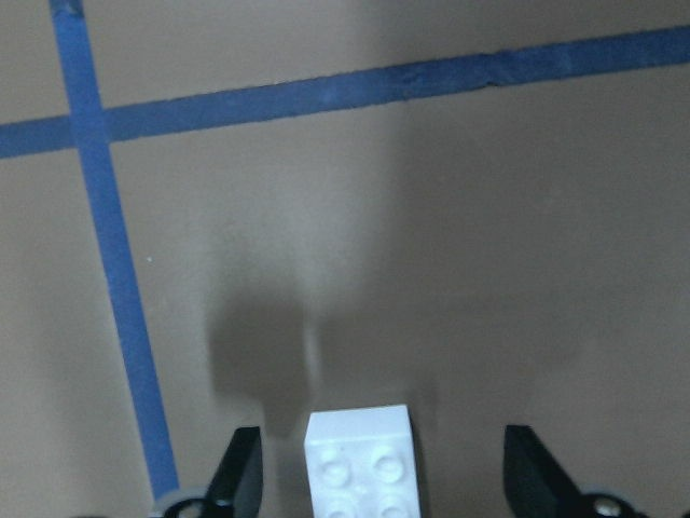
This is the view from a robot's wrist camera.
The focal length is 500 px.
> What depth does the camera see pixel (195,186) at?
157mm
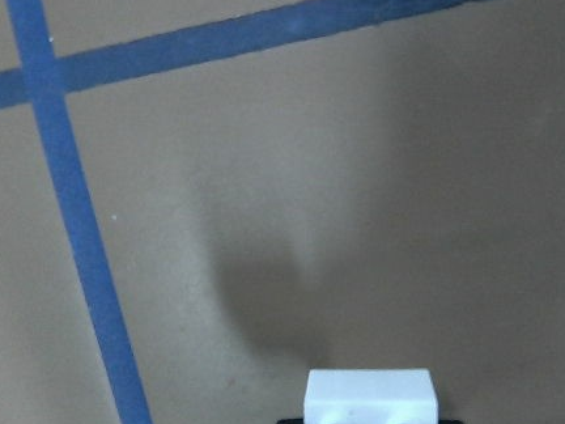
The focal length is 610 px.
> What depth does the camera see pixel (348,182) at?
175mm
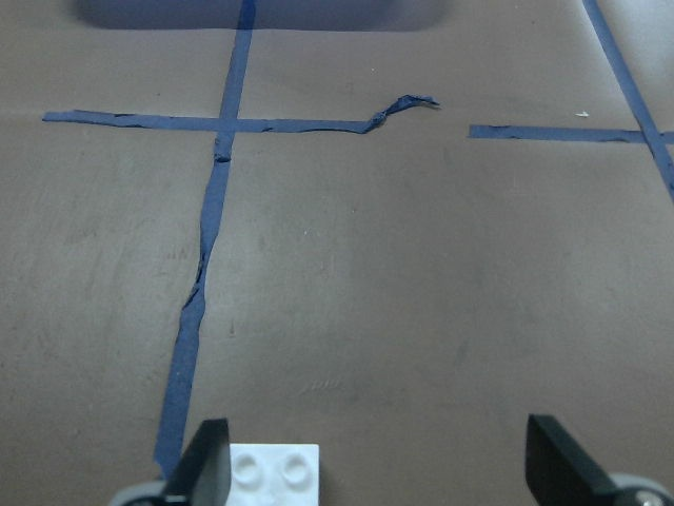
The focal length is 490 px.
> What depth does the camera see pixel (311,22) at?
323mm
